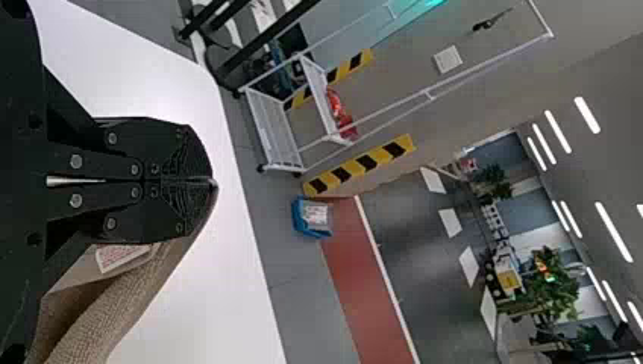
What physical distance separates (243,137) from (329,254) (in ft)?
3.152

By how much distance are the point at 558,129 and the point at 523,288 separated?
3637 mm

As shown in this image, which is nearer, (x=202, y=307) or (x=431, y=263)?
(x=202, y=307)

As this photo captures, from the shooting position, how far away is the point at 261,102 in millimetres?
2136

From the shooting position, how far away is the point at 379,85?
6.653ft

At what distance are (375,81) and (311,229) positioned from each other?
100.7 centimetres

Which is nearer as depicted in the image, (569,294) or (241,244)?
(241,244)

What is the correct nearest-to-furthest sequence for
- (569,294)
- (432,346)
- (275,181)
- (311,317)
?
1. (311,317)
2. (275,181)
3. (432,346)
4. (569,294)

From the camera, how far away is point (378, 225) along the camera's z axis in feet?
10.589

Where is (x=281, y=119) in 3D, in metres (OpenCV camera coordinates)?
(-0.279, -0.427, 2.278)

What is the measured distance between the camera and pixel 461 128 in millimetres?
1899

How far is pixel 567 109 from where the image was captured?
580.6cm

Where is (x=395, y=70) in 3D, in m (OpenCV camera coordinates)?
(0.444, -0.668, 1.985)

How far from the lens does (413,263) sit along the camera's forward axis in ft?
12.101

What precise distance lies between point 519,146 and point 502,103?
1300.6 cm

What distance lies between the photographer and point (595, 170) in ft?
19.154

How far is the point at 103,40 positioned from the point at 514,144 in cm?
1479.7

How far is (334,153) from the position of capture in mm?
2116

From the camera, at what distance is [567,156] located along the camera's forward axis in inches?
283.61

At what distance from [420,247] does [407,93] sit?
273.0cm

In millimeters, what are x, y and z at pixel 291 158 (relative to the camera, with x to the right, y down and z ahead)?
(-195, -146, 2162)

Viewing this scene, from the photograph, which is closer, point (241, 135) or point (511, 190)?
point (241, 135)

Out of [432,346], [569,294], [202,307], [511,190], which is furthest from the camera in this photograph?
[511,190]
